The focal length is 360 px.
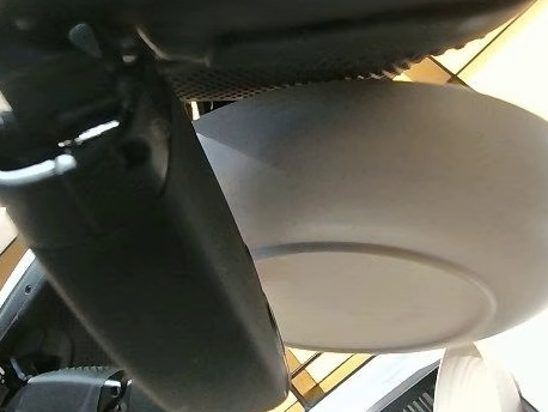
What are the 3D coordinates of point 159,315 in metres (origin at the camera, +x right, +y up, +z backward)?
(-0.021, -0.021, -0.065)

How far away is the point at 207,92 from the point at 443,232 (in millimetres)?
65

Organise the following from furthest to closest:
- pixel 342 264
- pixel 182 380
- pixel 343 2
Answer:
pixel 342 264 → pixel 182 380 → pixel 343 2

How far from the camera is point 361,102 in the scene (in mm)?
83

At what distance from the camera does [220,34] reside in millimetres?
54

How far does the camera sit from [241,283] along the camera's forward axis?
0.232ft

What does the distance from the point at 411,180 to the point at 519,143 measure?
0.030 m

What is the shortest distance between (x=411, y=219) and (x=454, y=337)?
8.2 cm

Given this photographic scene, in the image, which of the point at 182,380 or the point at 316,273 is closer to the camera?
the point at 182,380

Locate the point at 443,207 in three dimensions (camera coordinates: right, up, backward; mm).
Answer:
(40, -1, -90)

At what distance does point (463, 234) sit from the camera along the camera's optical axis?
0.310ft

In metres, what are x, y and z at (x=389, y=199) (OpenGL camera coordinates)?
(0.026, 0.001, -0.086)

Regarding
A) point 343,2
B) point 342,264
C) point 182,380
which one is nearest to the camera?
point 343,2

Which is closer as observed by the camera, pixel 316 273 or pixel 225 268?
pixel 225 268

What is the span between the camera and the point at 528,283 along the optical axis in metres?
0.111

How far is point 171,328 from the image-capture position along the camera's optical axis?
67 millimetres

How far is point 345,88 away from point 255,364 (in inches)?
2.55

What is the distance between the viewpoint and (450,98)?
88mm

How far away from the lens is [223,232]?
66mm

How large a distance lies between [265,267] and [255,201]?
0.080 feet

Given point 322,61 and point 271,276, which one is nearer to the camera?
point 322,61

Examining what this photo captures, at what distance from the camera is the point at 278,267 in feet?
0.339

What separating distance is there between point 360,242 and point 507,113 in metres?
0.045
